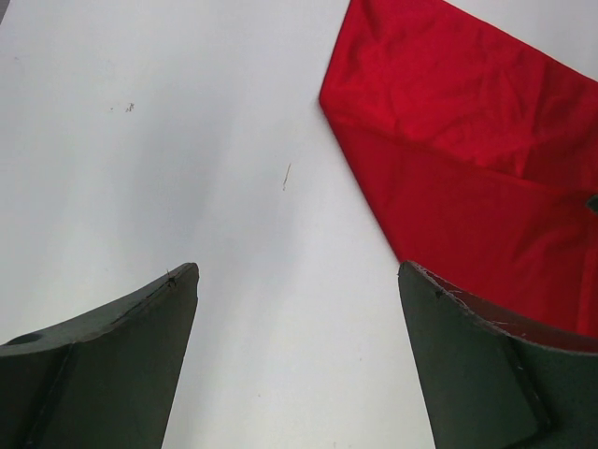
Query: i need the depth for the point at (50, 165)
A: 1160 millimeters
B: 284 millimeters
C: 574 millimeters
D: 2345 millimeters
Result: B
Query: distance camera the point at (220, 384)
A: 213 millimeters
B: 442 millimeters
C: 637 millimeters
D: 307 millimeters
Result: D
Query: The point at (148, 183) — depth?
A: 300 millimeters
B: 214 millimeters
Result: A
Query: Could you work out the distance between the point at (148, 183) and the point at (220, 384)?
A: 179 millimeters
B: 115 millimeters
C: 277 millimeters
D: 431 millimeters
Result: A
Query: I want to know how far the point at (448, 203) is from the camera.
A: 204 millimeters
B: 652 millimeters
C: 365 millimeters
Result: C
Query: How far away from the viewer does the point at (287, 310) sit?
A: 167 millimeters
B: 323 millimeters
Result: B
